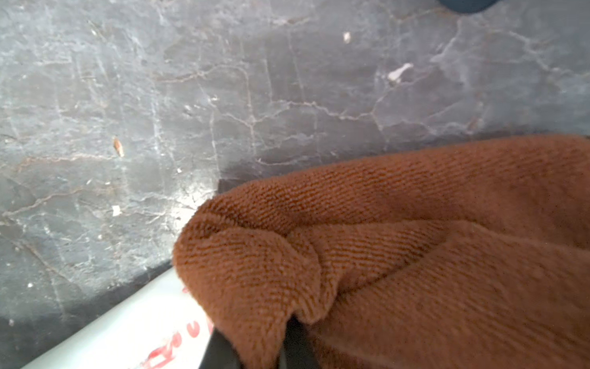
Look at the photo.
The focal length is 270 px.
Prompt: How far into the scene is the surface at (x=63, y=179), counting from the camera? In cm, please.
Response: Its depth is about 9.3 cm.

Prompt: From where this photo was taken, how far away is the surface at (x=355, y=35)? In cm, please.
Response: The depth is 8.4 cm.

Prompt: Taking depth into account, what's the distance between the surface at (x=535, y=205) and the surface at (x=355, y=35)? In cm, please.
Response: Close to 7.8 cm.

